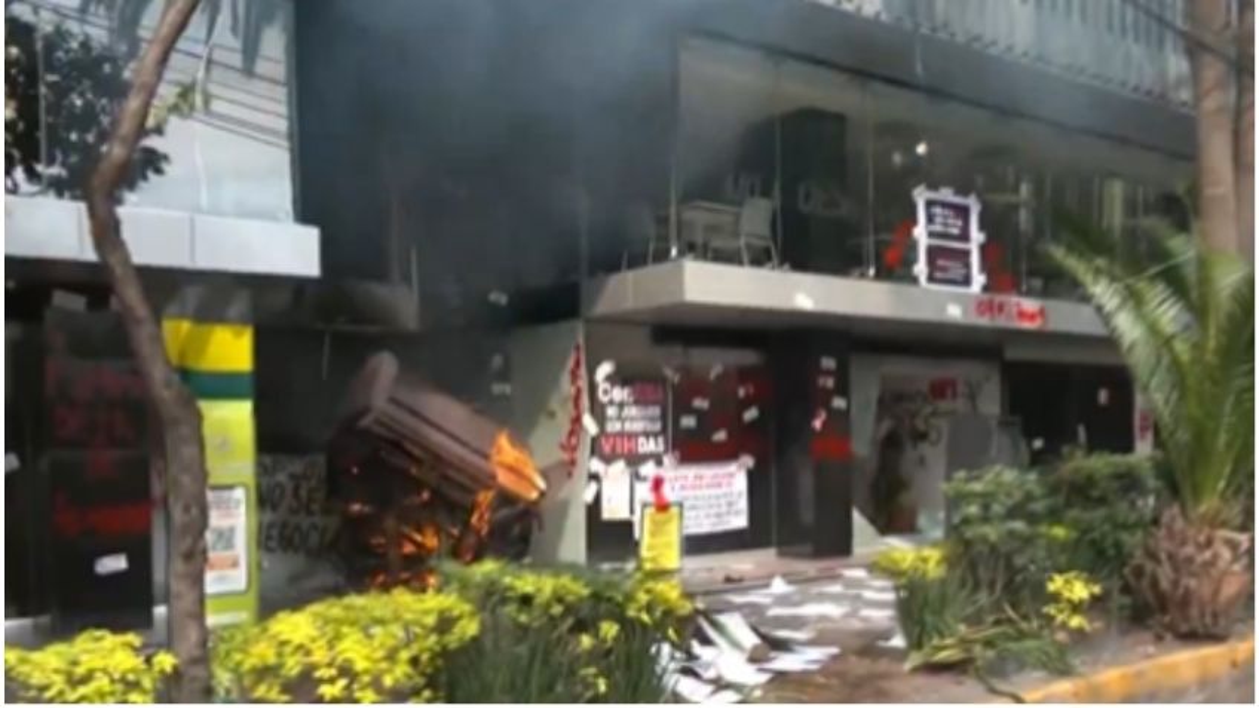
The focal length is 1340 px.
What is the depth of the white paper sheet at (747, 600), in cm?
1080.5
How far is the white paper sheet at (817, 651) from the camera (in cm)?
763.7
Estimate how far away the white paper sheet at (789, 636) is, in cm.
851.6
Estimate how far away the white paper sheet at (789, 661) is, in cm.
712.1
